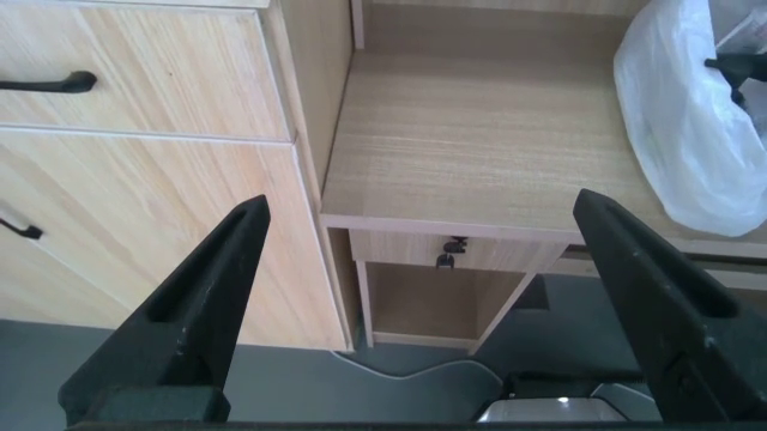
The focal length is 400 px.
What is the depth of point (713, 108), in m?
0.368
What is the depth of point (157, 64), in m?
0.296
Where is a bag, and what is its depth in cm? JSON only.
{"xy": [694, 108], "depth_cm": 38.5}
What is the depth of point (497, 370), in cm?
98.7
